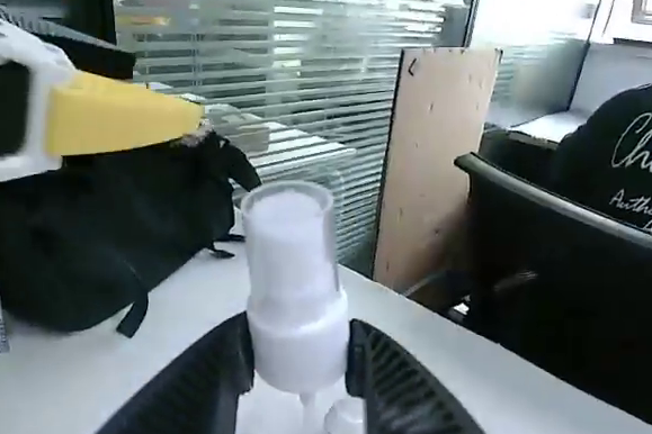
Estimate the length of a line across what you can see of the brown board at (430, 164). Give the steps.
Actual size ≈ 59.6 cm
Endpoints: (408, 287), (452, 49)
Size in pixels = √((452 − 408)² + (287 − 49)²) = 242 px
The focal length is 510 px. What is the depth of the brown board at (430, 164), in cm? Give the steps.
Depth = focal length × actual size ÷ size in pixels = 510 × 59.6 ÷ 242 = 125.6 cm
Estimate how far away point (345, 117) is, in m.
1.040
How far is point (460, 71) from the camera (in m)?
1.162
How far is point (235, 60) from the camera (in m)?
0.830
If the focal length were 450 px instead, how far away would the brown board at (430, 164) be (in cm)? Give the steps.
Depth = focal length × actual size ÷ size in pixels = 450 × 59.6 ÷ 242 = 110.8 cm
